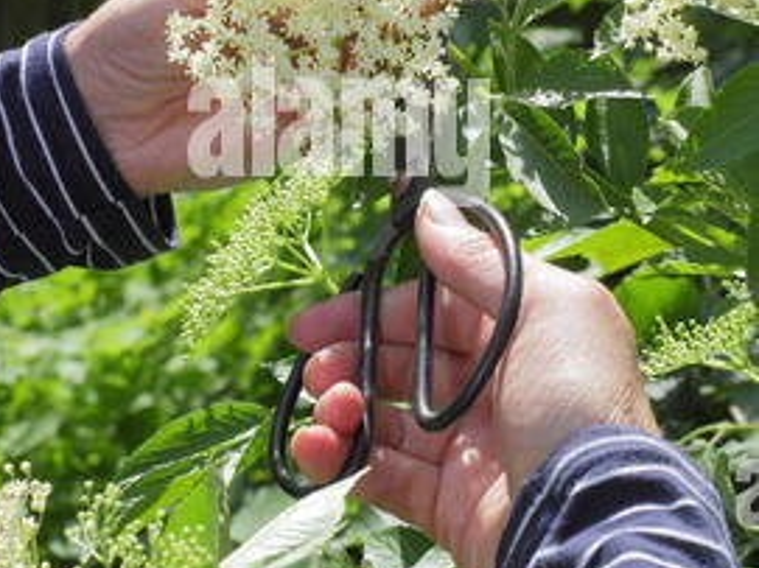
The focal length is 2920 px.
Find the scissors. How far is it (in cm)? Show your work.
Position in the image: (424, 334)
Edges: (295, 496), (494, 208)
Size in pixels = sqrt((494 - 295)**2 + (496 - 208)**2) = 350 px
True size ~ 10.0 cm
Depth = focal length * true size / size in pixels = 2920 * 10.0 / 350 = 83.4 cm
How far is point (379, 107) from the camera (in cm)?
81.1
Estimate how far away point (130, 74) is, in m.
0.96
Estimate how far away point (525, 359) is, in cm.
75.9
